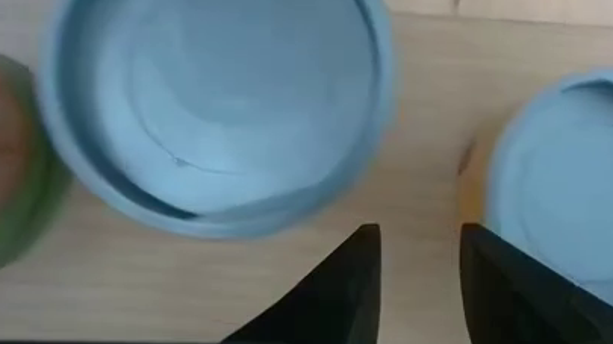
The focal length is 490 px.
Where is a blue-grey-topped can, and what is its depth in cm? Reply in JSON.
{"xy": [218, 70], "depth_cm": 9.5}
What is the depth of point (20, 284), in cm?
13.9
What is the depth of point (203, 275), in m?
0.142
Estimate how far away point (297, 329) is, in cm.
6.1
